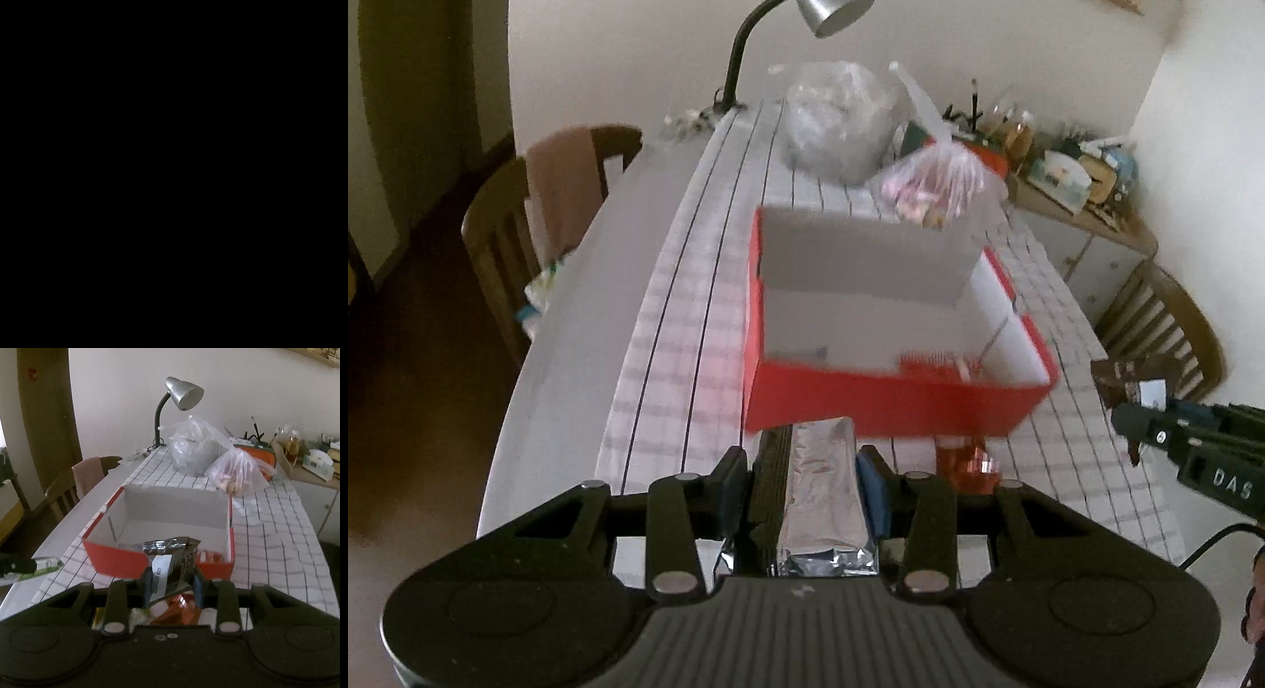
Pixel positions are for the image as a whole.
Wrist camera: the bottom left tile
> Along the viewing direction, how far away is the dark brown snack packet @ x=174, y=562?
about 125mm
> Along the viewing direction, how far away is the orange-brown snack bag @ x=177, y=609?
about 289mm
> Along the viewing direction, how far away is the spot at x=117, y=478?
about 783mm
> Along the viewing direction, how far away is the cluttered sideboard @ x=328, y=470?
about 687mm
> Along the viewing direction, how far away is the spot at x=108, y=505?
about 432mm
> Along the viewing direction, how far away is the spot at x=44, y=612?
about 55mm
